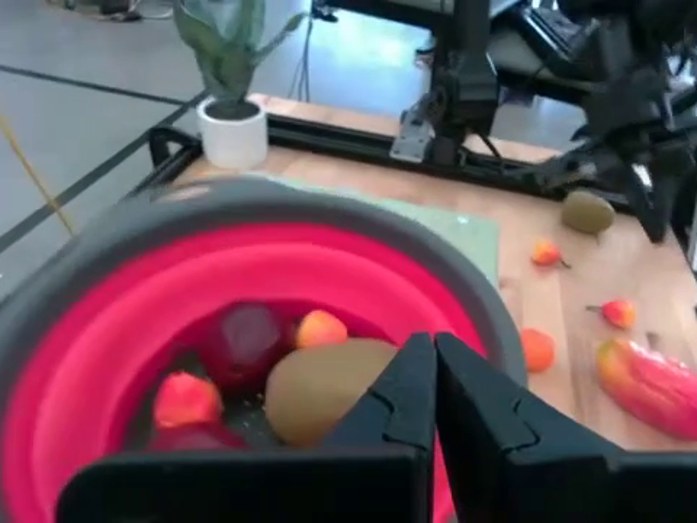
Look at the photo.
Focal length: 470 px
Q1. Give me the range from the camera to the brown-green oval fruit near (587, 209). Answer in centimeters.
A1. Approximately 65.3 centimeters.

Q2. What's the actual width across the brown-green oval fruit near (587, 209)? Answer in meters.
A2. Approximately 0.068 meters.

